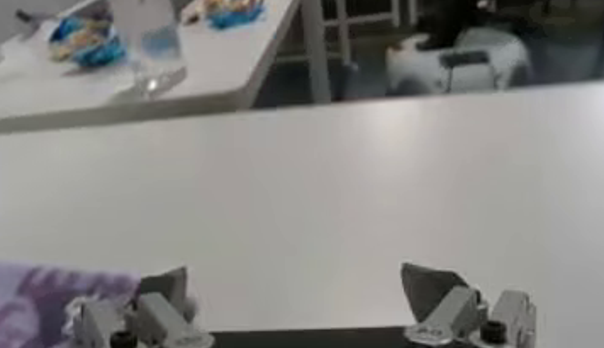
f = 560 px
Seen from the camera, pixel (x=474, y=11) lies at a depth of 2291 mm.
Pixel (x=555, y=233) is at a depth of 346 mm.
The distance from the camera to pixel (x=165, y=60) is 708 mm.
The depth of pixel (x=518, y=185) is 398 mm.
